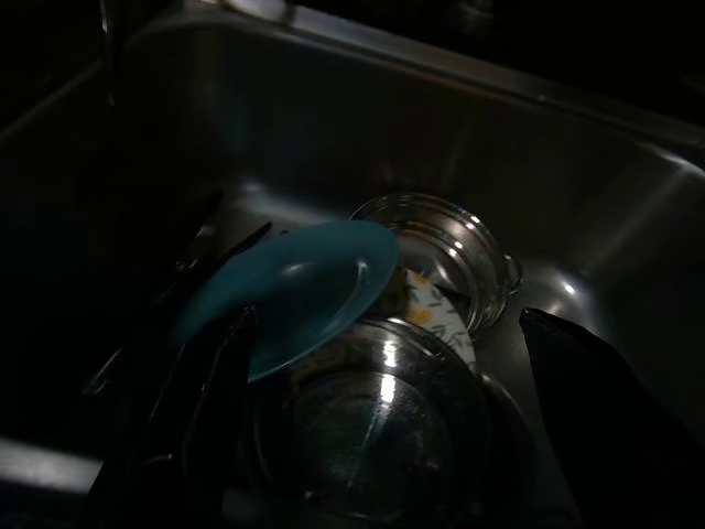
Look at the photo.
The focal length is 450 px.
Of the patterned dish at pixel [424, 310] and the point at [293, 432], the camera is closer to the point at [293, 432].
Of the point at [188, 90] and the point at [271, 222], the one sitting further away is the point at [271, 222].
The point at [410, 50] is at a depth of 0.398 metres.
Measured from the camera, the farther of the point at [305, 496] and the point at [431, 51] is the point at [431, 51].
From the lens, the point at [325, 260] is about 0.373 metres away.
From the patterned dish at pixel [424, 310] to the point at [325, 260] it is 0.097 metres.
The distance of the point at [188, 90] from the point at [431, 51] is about 0.215 metres.
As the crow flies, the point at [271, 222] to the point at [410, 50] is 0.222 metres.
